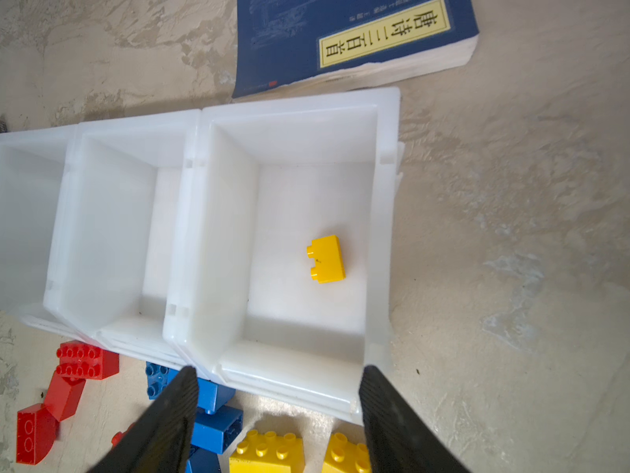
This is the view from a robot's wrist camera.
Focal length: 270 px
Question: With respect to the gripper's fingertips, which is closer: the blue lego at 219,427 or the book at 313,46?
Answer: The blue lego

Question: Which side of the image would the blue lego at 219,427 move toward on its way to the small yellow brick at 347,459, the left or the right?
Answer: Right

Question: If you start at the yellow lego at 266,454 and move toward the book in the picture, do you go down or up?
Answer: Up

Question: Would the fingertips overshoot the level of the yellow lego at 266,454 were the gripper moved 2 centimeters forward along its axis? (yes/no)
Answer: No

